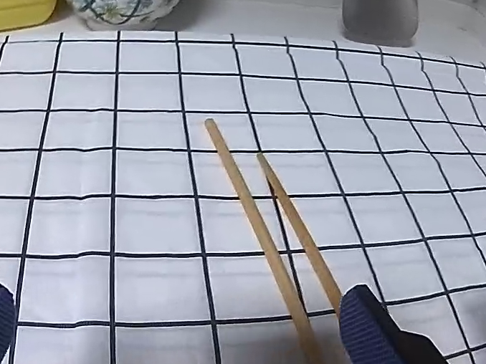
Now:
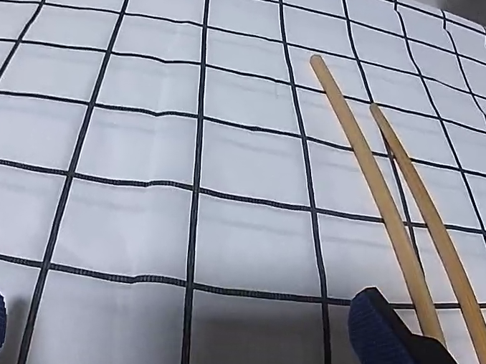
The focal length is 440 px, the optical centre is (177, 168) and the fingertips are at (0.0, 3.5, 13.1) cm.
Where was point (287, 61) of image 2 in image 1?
[184, 129]
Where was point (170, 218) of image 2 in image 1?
[96, 278]
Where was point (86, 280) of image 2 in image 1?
[43, 330]
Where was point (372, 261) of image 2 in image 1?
[254, 287]
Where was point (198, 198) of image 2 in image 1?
[115, 261]
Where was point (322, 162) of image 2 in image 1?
[212, 214]
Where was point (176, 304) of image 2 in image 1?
[105, 340]
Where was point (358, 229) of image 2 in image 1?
[243, 263]
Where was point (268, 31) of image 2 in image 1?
[169, 104]
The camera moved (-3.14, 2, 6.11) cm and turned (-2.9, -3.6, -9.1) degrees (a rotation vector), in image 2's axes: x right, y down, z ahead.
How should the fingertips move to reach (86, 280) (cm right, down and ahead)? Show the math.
Same point in image 1: (43, 330)
Lens distortion: too large to triangulate
Estimated depth ≈ 13.3 cm
Right of the camera ≈ -2.9 cm
Down from the camera ≈ 3.5 cm
From the fingertips = (right, down, depth) - fingertips = (-2.9, 3.5, 13.3) - (0.0, 3.5, 13.1) = (-2.9, 0.0, 0.2) cm
Between the fingers? maybe
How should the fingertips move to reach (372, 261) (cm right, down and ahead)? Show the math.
Same point in image 1: (254, 287)
Lens distortion: too large to triangulate
Estimated depth ≈ 15.4 cm
Right of the camera ≈ 7.4 cm
Down from the camera ≈ 3.6 cm
From the fingertips = (right, down, depth) - fingertips = (7.4, 3.6, 15.4) - (0.0, 3.5, 13.1) = (7.4, 0.1, 2.3) cm
Between the fingers? no
